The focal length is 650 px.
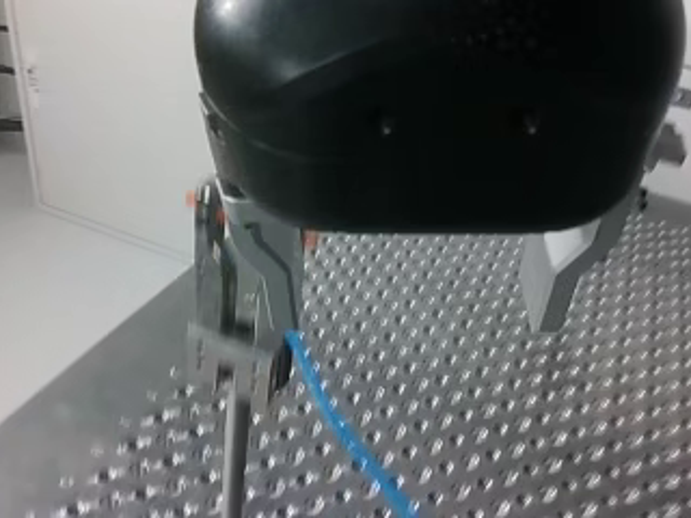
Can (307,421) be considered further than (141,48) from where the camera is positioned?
No

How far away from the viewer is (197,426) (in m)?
0.330

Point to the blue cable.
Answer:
[333, 415]

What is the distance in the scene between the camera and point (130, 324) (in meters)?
0.385

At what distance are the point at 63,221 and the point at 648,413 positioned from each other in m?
1.619

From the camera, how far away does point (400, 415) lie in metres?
0.353

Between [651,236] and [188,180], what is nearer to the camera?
[651,236]

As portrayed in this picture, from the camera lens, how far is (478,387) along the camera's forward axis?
0.379 metres

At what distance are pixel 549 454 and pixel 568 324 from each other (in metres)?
0.122

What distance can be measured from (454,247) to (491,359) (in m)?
0.127

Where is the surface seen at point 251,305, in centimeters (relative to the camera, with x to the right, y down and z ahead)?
(-2.9, 1.4, 20.2)

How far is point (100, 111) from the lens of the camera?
150.6cm

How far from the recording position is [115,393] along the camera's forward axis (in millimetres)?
340

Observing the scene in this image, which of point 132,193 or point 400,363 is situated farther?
point 132,193

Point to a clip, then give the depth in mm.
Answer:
(225,361), 203 mm

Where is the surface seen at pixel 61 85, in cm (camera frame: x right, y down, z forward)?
(-64.0, -39.2, 151.5)

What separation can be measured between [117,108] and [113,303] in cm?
43.1

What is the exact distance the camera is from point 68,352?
1.336 m

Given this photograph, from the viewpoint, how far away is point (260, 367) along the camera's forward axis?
0.646ft
